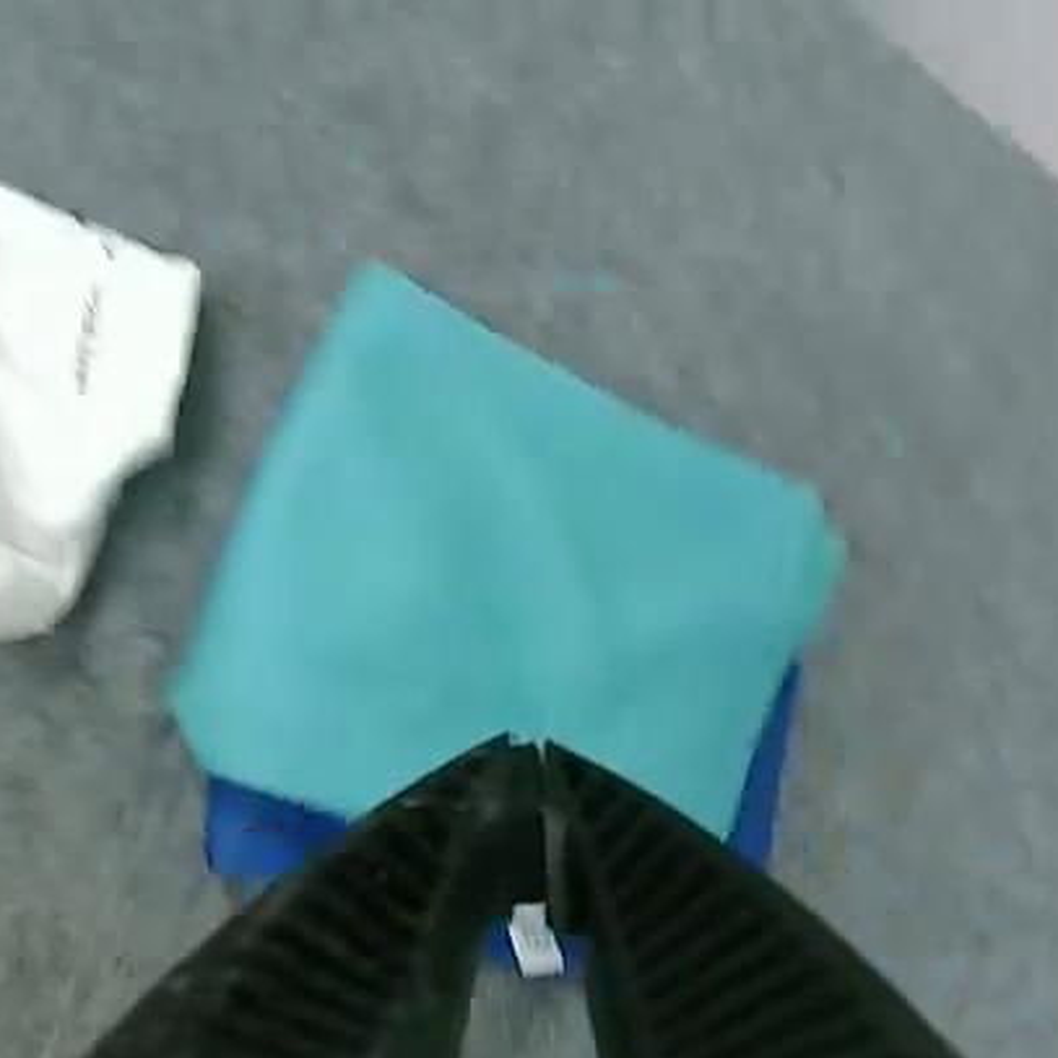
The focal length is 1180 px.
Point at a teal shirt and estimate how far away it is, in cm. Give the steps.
Pixel: (508, 562)
Edge pixels: (248, 498), (761, 720)
Size in pixels = sqrt((761 - 248)^2 + (720 - 498)^2) = 559 px
True size ≈ 15.7 cm
Distance = focal length * true size / size in pixels = 1180 * 15.7 / 559 = 33.1 cm
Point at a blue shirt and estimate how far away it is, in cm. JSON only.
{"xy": [253, 825], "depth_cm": 29.9}
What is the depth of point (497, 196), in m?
0.367
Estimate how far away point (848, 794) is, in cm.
42.1
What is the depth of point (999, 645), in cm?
45.6
